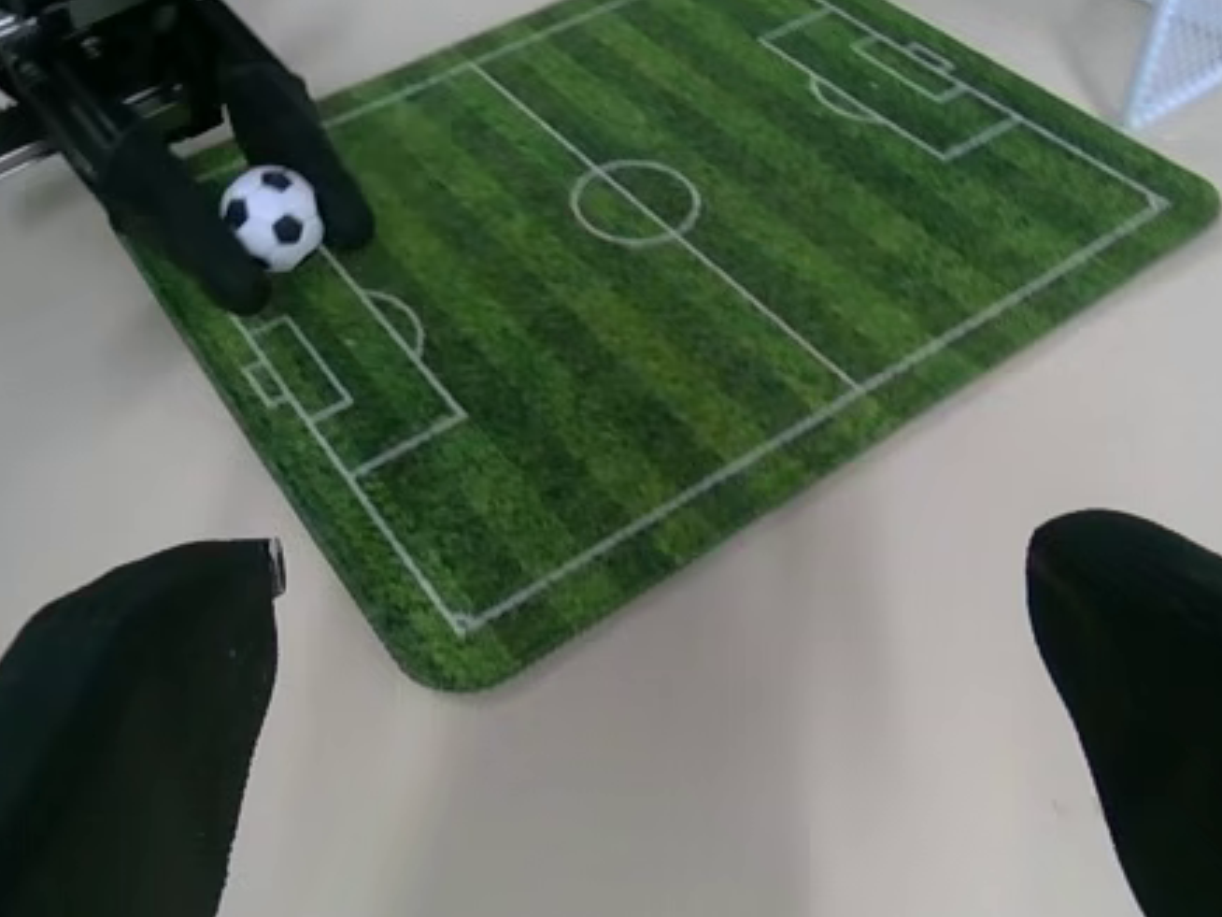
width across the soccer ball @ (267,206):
22 millimeters
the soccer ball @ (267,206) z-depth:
242 millimeters
